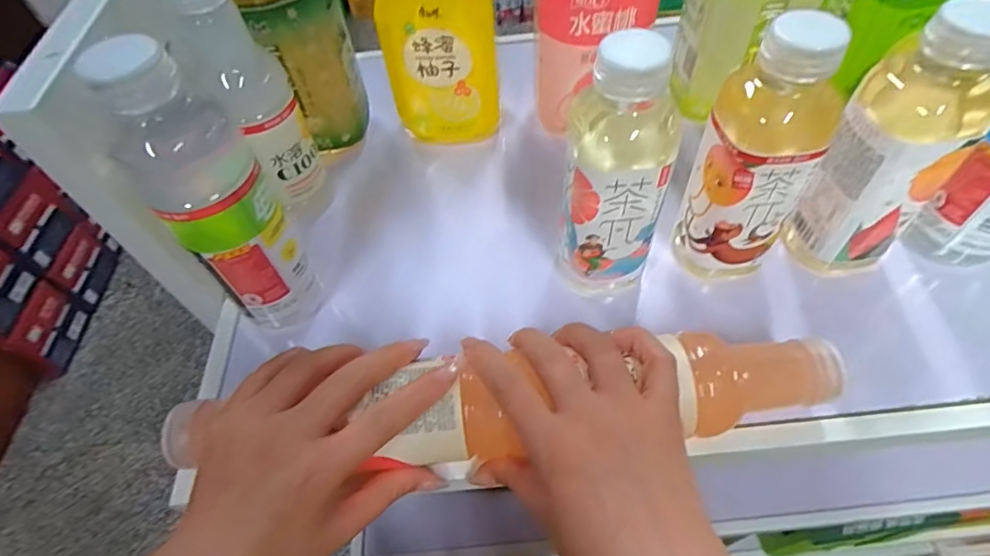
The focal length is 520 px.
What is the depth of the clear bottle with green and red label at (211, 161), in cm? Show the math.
Opposite edges: (94, 42), (311, 315)
Physical span ≈ 22.1 cm
Span in pixels = √((311 - 94)² + (315 - 42)²) = 349 px
Depth = focal length × physical span / span in pixels = 520 × 22.1 / 349 = 32.9 cm
